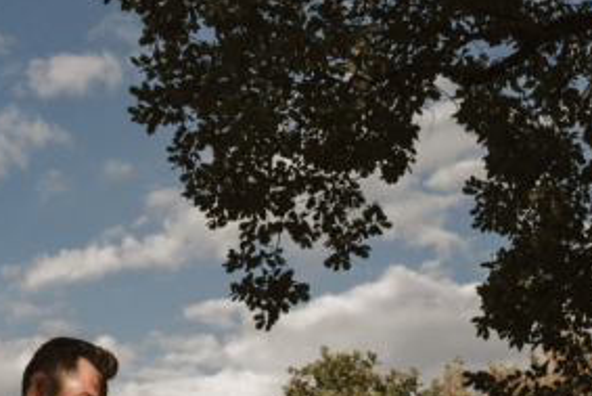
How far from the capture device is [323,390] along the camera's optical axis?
42.1 metres

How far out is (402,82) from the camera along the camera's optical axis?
11837mm

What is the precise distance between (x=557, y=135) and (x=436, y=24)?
3.56 metres

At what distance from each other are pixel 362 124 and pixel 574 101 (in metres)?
5.14

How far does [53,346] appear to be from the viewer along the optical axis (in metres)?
3.83

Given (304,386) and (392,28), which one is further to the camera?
(304,386)

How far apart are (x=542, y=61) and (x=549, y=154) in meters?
1.50

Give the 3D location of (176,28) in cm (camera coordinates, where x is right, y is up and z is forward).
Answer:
(-139, 197, 1145)

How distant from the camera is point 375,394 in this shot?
40644 mm

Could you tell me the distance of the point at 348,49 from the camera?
10.9 metres

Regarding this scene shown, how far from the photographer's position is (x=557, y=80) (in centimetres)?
1492

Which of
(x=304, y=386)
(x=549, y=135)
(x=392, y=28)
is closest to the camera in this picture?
(x=392, y=28)

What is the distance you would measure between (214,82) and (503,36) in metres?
3.80

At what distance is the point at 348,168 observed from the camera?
37.9 feet

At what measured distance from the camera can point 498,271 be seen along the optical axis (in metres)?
14.2

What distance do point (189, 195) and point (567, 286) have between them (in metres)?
5.23

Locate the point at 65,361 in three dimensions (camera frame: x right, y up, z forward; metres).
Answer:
(-0.87, -0.62, 3.76)

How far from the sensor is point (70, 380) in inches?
147

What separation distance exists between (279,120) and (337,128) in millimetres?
648

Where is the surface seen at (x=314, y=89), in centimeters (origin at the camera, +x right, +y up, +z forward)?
(20, 123, 1123)

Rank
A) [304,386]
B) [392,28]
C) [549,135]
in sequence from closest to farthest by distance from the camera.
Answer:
[392,28], [549,135], [304,386]
